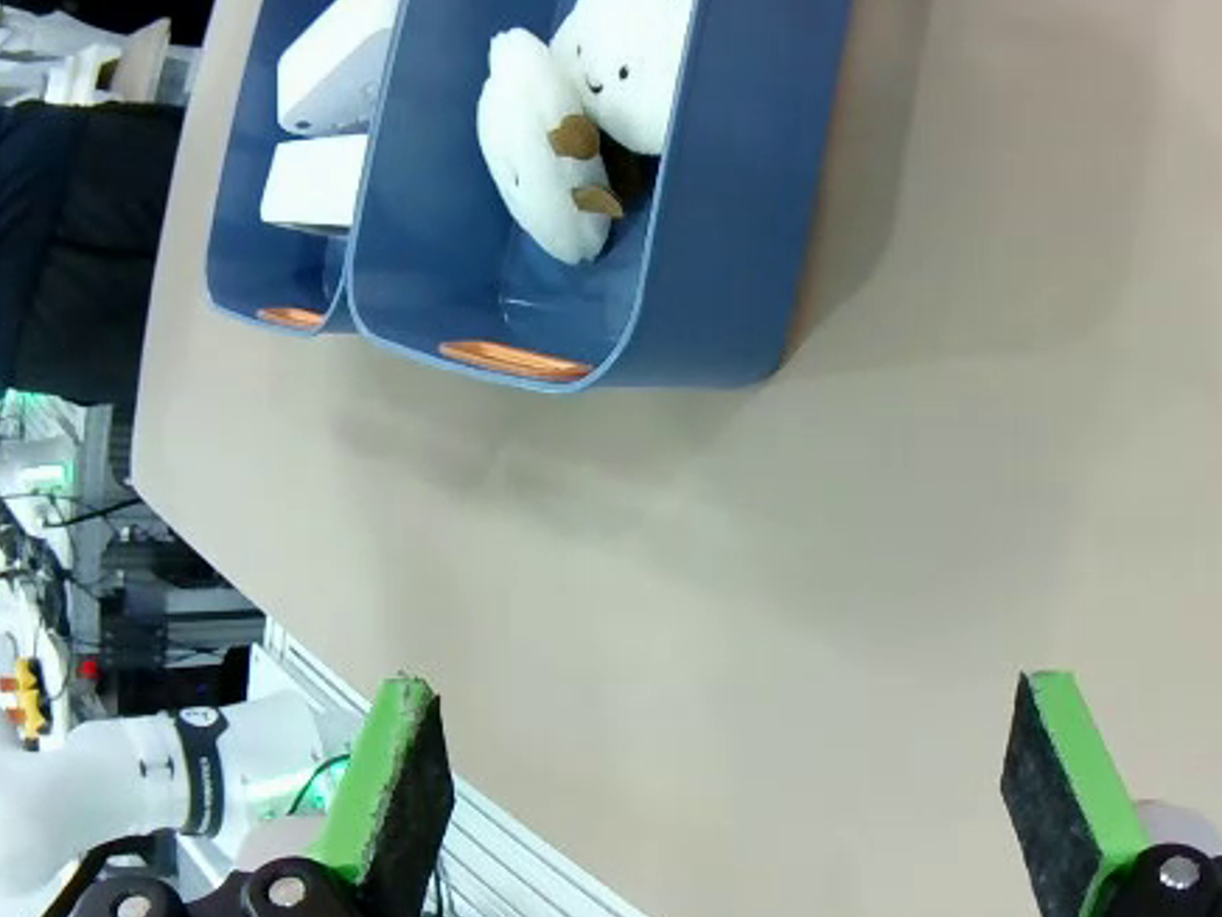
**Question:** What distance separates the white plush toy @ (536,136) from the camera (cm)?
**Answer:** 40.7

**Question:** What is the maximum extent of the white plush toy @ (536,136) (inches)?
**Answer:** 4.1

